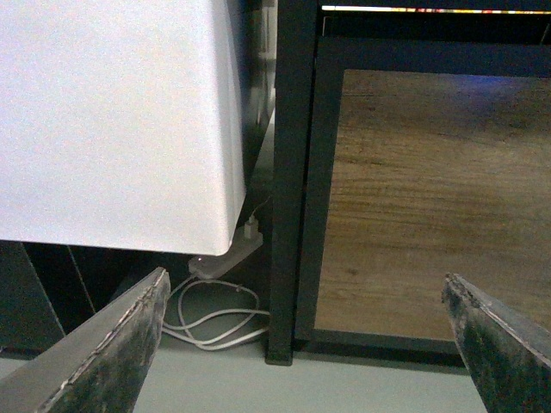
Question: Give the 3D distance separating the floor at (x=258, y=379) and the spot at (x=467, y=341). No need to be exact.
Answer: approx. 65cm

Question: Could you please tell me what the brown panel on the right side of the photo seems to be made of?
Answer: Wood or wood-effect board

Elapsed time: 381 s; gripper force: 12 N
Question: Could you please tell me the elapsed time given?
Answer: 381 s

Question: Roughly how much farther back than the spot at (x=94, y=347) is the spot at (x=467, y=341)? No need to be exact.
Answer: approx. 2cm

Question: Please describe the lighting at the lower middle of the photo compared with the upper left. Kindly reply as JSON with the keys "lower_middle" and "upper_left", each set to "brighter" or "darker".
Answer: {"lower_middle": "darker", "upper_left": "brighter"}

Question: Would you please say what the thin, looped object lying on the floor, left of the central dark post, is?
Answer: It is a white cable.

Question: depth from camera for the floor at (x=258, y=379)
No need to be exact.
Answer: approx. 67cm

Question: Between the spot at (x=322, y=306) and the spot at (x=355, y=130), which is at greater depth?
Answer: the spot at (x=322, y=306)

